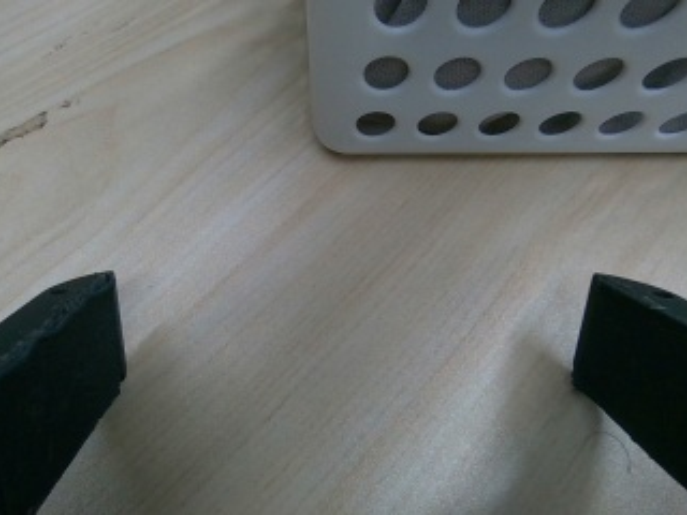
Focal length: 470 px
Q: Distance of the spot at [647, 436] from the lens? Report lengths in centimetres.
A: 8.8 centimetres
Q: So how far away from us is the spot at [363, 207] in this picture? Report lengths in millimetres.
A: 145 millimetres
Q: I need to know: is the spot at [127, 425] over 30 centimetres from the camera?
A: nope
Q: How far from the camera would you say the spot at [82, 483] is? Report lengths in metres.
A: 0.101 metres
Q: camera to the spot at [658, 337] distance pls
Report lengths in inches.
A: 3.3 inches
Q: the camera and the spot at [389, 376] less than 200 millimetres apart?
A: yep
